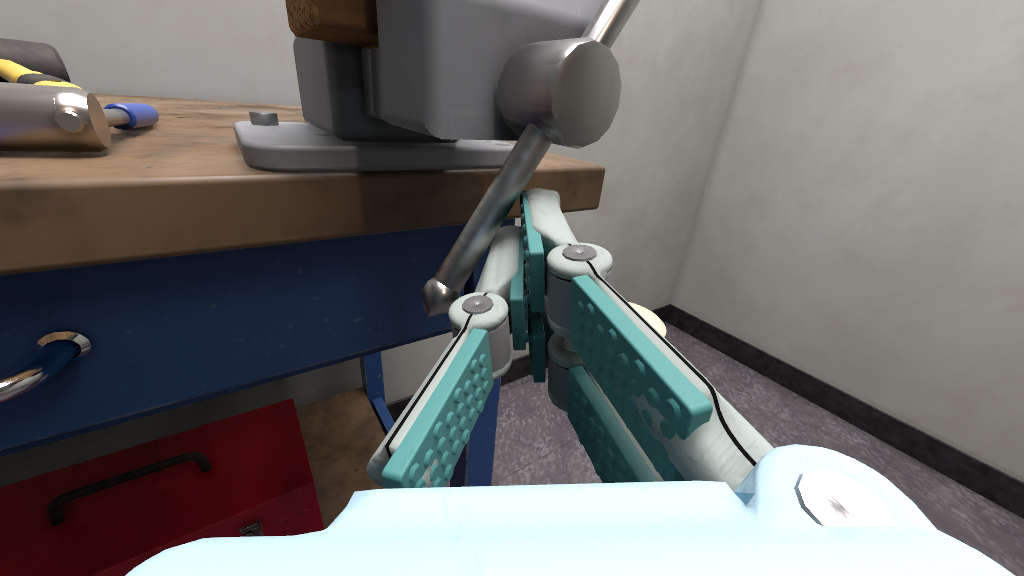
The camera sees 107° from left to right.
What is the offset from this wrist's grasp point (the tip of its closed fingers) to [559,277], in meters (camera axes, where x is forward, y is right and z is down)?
(-0.045, 0.006, 0.004)

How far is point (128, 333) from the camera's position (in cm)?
22.9

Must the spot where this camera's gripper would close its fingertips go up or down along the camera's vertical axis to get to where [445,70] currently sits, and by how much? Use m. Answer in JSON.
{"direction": "up", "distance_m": 0.059}

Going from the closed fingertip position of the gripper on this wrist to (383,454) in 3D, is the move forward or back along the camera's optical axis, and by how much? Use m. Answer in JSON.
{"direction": "back", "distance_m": 0.066}

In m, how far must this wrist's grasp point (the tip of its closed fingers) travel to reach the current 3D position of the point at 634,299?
1.659

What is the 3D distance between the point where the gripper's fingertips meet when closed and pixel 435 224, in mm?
140

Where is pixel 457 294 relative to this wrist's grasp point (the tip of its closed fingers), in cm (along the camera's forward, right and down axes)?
(-0.6, -2.2, 0.9)

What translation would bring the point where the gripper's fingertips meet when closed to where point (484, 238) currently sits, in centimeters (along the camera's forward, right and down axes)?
(-0.9, -1.3, -0.9)

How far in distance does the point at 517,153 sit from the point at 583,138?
2.1 cm

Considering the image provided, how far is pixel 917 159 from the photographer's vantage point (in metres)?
1.127

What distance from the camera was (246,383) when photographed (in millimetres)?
282

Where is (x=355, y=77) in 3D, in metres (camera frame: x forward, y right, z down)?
(0.209, -0.086, -0.115)

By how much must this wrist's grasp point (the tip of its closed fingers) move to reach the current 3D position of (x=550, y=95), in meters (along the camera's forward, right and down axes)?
(-0.024, 0.006, -0.047)

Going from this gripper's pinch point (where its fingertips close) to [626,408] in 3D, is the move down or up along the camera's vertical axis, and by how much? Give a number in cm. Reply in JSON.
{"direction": "down", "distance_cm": 2.8}

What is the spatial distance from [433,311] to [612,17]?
0.105 m

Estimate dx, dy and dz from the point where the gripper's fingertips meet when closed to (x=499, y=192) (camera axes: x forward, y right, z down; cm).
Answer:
(-1.1, -0.8, -2.3)

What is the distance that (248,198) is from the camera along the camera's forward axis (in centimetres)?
18.9

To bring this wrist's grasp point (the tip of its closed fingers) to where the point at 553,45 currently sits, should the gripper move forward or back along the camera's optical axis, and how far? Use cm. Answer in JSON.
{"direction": "back", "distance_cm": 2.0}

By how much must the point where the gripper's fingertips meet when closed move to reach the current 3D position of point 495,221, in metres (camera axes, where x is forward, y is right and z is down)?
(-0.010, -0.010, -0.014)
